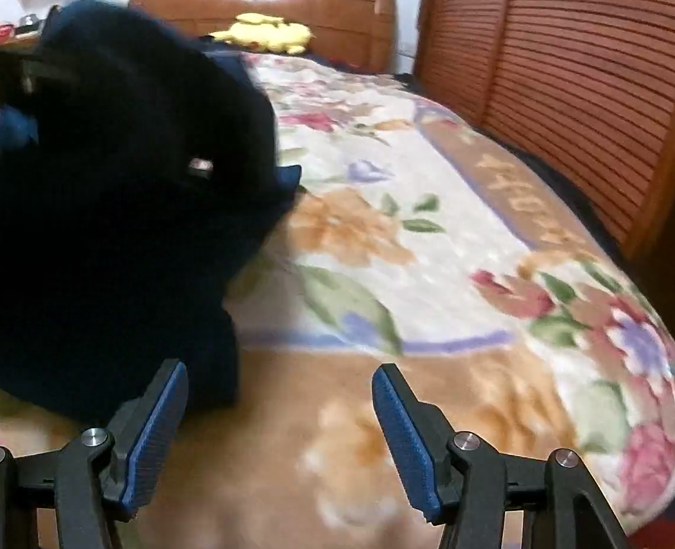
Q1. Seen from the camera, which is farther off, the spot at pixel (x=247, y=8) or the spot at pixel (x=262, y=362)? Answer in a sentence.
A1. The spot at pixel (x=247, y=8), it's more distant.

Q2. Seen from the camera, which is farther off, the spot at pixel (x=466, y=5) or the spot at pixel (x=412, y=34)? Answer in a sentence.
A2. The spot at pixel (x=412, y=34), it's more distant.

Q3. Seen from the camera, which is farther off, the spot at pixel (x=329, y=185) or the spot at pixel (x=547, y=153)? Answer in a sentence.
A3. The spot at pixel (x=547, y=153), it's more distant.

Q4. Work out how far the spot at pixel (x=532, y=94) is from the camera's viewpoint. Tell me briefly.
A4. Around 28.6 inches.

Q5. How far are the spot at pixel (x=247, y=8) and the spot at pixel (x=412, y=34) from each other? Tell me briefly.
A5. 36.2 inches

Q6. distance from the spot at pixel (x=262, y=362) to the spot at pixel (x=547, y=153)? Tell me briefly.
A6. Looks like 30.8 inches.

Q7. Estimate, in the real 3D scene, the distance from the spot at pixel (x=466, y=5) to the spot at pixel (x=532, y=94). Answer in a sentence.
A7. It comes to 24.2 inches.

